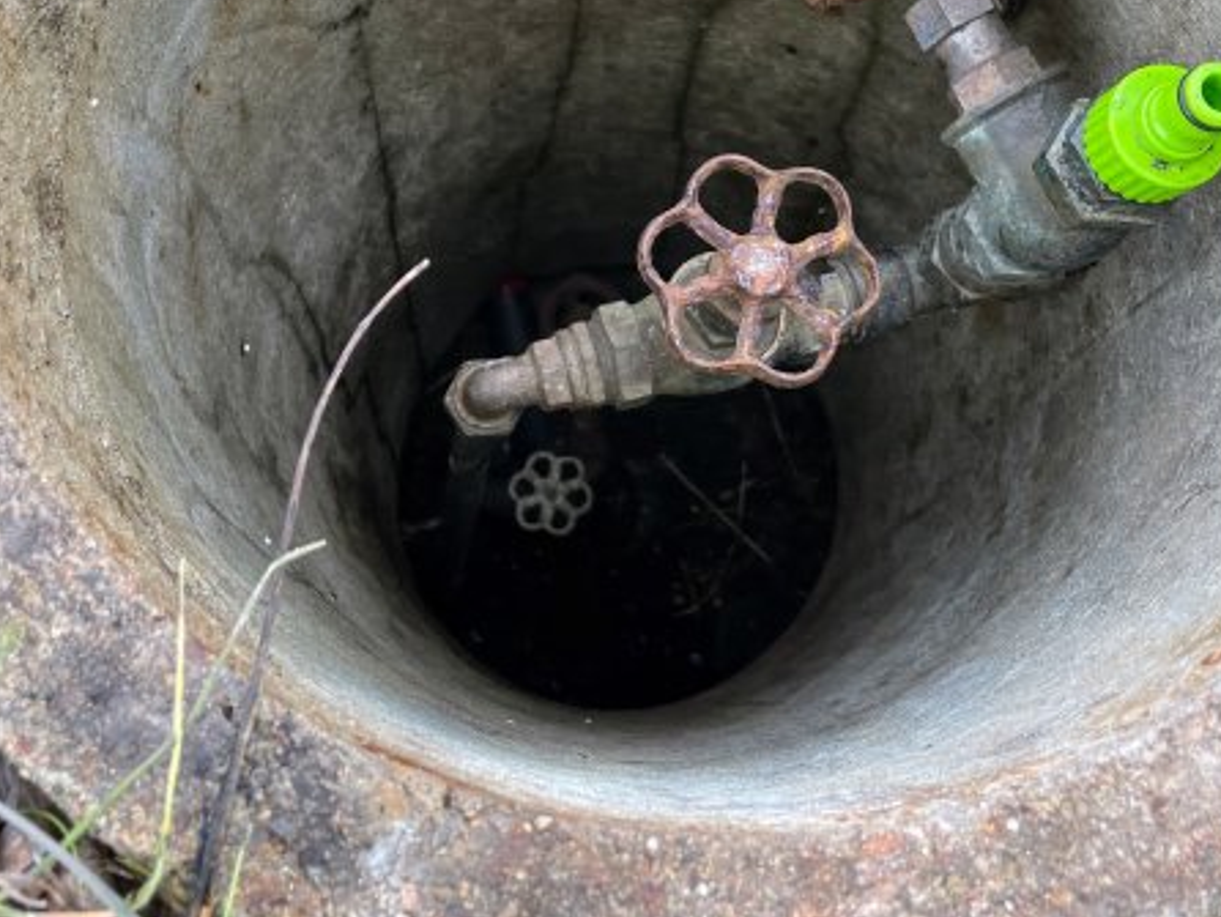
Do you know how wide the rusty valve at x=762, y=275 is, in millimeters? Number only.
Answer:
65
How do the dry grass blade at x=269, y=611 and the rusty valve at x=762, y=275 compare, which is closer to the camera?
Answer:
dry grass blade
